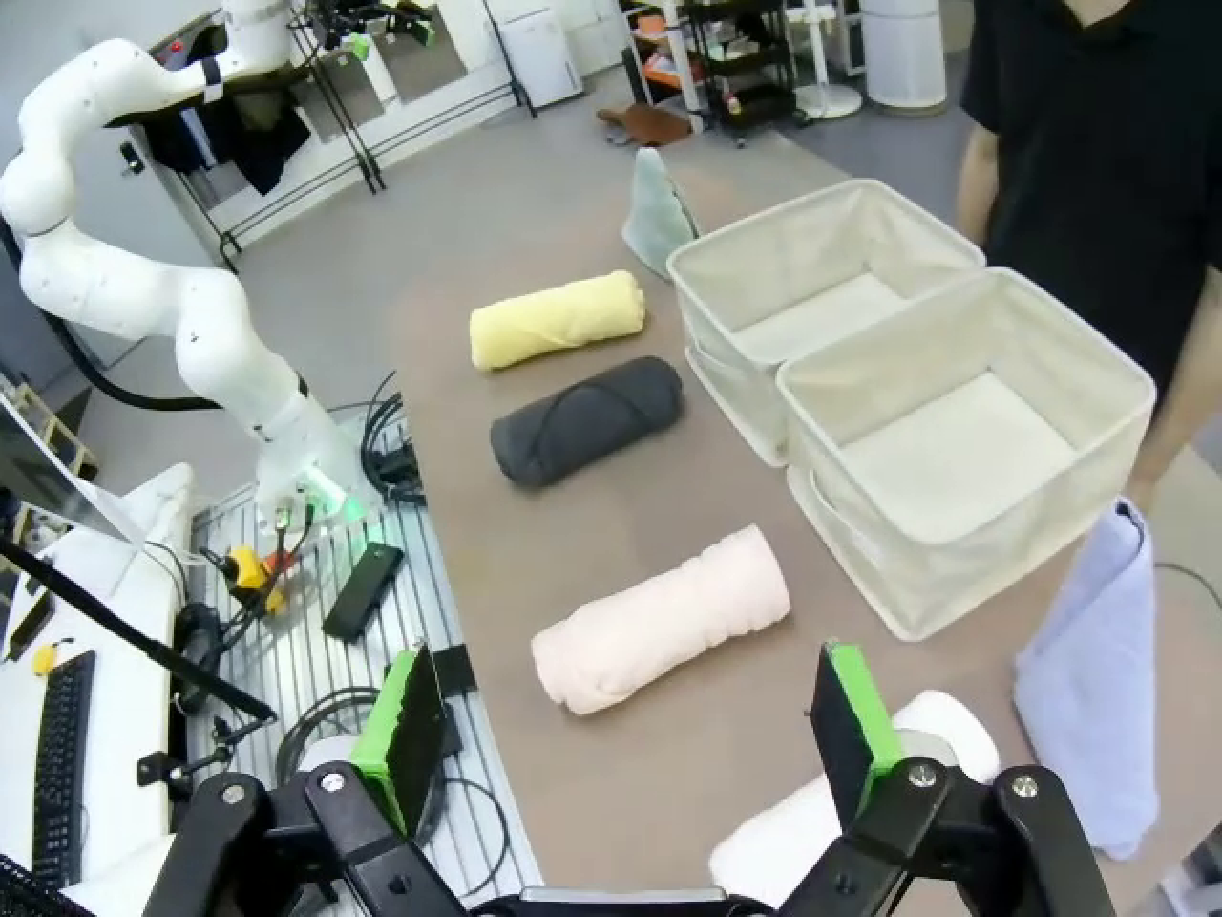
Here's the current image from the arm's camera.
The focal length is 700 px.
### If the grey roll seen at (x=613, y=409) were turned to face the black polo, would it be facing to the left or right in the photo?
right

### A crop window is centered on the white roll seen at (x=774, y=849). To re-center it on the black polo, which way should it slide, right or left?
right

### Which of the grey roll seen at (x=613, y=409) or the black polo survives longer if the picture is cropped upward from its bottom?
the black polo

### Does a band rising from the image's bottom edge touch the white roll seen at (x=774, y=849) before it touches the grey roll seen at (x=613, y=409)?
yes

